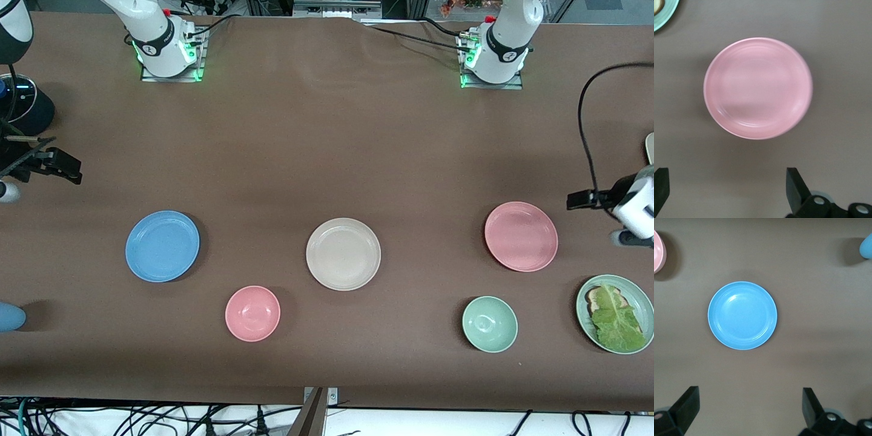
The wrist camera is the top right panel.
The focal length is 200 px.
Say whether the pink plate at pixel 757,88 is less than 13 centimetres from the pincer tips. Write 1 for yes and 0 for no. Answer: 0
